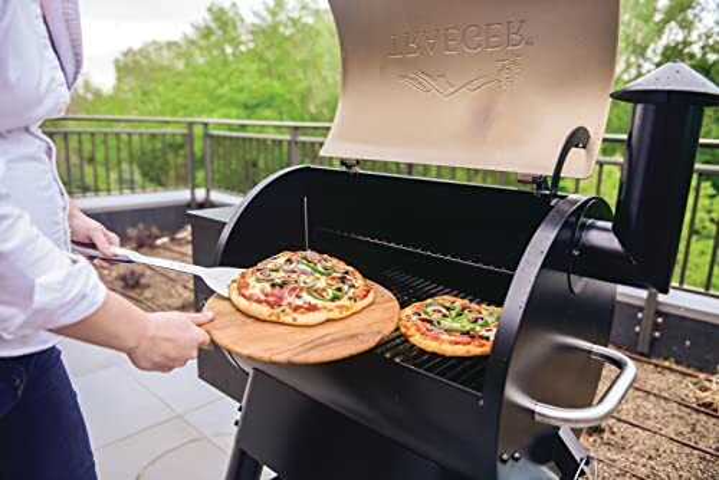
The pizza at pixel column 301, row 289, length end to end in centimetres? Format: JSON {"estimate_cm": 26.9}
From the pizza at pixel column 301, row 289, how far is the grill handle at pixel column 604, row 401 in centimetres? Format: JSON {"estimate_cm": 56.5}
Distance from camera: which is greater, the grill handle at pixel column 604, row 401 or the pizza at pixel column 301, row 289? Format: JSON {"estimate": "pizza"}
